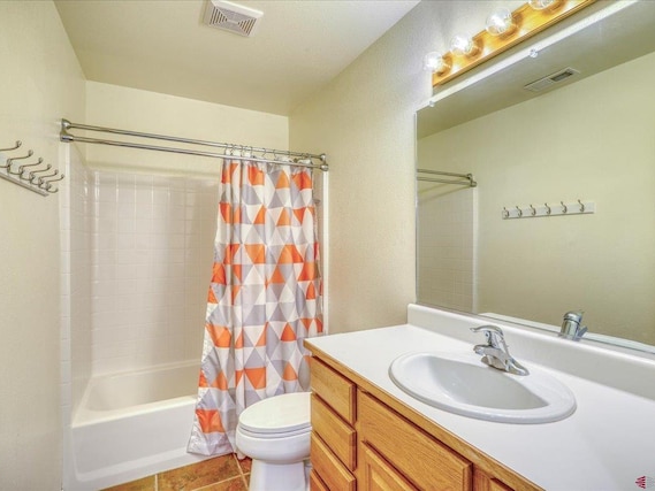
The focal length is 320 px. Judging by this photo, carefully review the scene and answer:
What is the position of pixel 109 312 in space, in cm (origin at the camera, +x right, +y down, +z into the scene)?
(-157, 48, 240)

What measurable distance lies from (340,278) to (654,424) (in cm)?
161

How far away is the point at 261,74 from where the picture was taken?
7.08 feet

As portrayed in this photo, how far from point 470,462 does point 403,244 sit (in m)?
1.07

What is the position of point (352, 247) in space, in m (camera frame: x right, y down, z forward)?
(0.16, 0.01, 1.98)

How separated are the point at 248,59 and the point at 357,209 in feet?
3.72

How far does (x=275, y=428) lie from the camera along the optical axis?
4.66ft

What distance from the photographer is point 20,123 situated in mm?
1139

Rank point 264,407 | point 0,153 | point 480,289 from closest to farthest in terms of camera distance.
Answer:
1. point 0,153
2. point 480,289
3. point 264,407

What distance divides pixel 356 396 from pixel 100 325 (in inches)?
87.1

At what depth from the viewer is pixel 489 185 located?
3.99ft

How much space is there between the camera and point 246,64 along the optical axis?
2051 millimetres

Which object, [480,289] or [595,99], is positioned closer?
[595,99]

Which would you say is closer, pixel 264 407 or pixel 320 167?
pixel 264 407

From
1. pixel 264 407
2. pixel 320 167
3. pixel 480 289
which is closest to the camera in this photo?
pixel 480 289

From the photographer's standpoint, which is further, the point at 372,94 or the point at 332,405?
the point at 372,94

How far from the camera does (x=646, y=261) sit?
2.64 ft

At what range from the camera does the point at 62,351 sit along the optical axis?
1.65 m

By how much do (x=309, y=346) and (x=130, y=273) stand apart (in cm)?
187

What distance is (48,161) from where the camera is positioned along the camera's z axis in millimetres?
1466

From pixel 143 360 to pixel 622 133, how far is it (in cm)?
296

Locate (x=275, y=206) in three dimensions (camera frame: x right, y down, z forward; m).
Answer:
(-0.32, -0.25, 2.06)

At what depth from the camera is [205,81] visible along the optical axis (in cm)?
227
